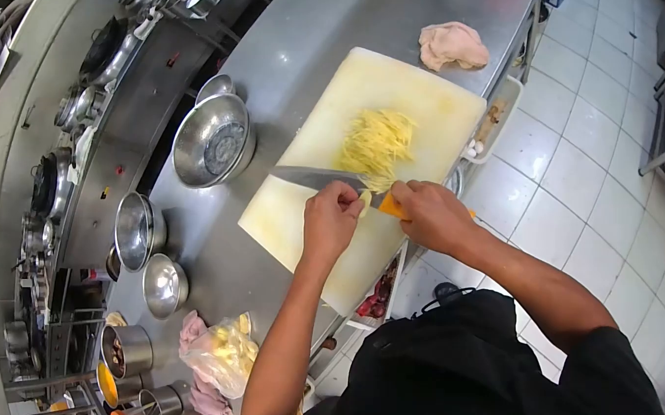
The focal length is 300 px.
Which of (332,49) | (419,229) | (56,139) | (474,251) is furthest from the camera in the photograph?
(56,139)

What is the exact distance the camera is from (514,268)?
0.31 meters

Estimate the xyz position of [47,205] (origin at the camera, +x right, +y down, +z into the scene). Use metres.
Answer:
(-1.866, -0.085, 1.320)

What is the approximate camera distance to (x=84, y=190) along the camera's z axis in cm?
136.5

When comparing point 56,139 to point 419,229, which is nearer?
point 419,229

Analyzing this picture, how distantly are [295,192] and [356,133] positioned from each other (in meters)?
0.16

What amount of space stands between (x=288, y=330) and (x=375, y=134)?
0.35 m

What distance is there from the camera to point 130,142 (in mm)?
1486

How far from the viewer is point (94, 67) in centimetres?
128.7

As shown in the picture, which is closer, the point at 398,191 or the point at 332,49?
the point at 398,191

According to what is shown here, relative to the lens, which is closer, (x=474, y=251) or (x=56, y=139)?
(x=474, y=251)

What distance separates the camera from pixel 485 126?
110.8cm

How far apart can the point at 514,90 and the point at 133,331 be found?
1.69m

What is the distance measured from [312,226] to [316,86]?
0.39 m

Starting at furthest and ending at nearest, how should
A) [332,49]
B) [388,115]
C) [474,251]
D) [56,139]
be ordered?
[56,139], [332,49], [388,115], [474,251]

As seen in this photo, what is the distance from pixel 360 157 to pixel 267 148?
237mm

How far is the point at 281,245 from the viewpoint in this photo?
1.855 feet

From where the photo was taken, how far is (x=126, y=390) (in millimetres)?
772

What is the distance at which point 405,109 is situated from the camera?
20.36 inches

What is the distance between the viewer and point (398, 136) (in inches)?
20.10

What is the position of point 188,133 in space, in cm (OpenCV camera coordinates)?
(-35.4, -19.4, 67.8)

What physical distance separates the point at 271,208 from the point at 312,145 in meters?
0.15

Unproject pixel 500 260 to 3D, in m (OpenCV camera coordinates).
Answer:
(0.204, 0.058, 0.321)
